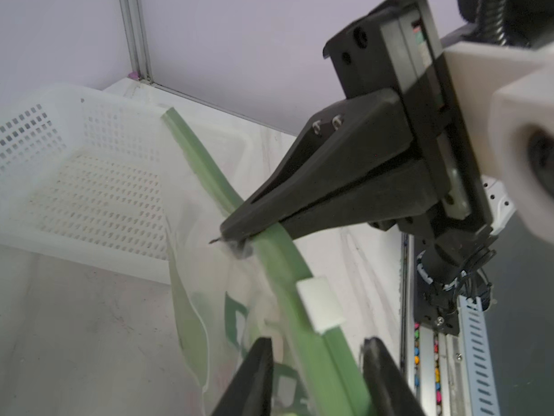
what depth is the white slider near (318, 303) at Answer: About 0.085 meters
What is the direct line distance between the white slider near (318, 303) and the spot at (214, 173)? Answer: About 0.086 meters
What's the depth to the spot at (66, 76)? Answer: About 0.660 meters
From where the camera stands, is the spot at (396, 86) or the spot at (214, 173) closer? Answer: The spot at (396, 86)
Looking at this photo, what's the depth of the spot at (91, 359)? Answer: About 0.399 meters
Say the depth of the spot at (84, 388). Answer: About 0.381 meters
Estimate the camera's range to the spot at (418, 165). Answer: About 0.111 meters
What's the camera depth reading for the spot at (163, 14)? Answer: About 0.713 meters
